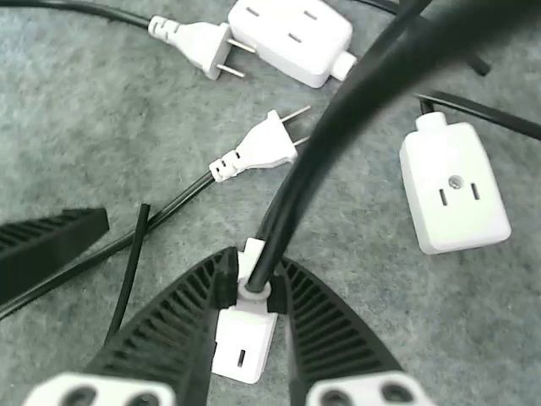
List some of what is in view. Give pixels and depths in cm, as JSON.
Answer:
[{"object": "held socket", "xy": [241, 342], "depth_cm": 15.4}, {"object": "spare socket", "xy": [452, 191], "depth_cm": 14.7}]

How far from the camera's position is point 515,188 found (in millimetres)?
165

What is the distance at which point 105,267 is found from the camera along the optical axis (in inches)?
7.18

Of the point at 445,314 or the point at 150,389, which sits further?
the point at 445,314

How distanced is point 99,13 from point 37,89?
0.050m

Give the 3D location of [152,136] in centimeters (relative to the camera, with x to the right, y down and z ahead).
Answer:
(-6.1, -3.2, 18.5)

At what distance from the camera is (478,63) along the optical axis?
16.8cm

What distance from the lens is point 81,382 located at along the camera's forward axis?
72 mm

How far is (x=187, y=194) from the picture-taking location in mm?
177

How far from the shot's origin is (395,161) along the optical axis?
172 millimetres

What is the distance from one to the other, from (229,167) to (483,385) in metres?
0.142

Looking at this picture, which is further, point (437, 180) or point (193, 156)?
point (193, 156)

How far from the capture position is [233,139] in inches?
7.12

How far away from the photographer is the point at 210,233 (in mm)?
178

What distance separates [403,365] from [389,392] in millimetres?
99

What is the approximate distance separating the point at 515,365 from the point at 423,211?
78mm

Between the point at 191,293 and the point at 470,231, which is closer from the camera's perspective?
the point at 191,293

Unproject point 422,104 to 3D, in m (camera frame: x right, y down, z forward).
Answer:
(0.062, -0.043, 0.166)
